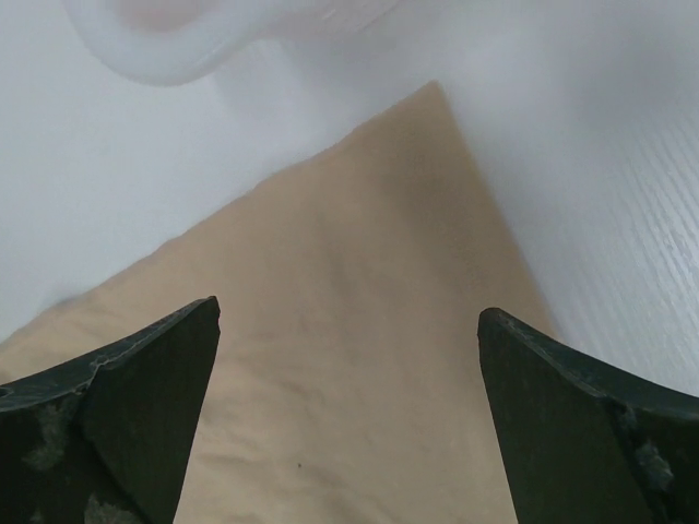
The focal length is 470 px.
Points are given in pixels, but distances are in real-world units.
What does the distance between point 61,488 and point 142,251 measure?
0.745 ft

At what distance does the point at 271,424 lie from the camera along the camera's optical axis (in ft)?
0.821

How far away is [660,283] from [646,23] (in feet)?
0.312

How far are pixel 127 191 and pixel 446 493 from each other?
9.44 inches

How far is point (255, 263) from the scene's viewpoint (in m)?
0.246

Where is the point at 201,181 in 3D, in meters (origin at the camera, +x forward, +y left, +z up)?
(0.258, 0.081, 0.044)

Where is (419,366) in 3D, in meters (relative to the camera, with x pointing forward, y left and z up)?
(0.214, -0.032, -0.047)

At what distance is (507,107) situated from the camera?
19.0cm

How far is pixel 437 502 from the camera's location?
0.707 ft

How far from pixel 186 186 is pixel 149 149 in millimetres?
35

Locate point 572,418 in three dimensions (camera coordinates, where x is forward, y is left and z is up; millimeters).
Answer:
(85, -41, -29)

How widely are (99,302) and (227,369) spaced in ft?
0.338

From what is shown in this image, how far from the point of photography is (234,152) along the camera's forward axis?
247 mm

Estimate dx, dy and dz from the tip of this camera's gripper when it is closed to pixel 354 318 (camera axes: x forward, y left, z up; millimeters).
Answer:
(76, -4, -9)

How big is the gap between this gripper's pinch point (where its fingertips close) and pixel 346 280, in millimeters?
77

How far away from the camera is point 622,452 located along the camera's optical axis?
70 millimetres

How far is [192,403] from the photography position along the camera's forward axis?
0.423 feet

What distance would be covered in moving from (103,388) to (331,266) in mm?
151

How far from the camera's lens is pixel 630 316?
0.178 meters

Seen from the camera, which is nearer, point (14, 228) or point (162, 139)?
point (162, 139)

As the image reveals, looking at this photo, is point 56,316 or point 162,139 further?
point 56,316

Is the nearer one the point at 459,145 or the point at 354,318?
the point at 459,145

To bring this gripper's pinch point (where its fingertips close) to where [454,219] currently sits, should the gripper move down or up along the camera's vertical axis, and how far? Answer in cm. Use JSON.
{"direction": "up", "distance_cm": 3.5}

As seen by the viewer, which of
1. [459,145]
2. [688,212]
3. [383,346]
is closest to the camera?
[688,212]

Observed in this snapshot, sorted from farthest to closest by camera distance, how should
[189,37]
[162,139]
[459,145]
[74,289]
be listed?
[74,289], [162,139], [459,145], [189,37]

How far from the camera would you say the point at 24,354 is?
0.332 meters

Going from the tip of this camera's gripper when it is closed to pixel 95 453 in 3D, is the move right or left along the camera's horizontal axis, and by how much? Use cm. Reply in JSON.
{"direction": "left", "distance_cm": 4.2}
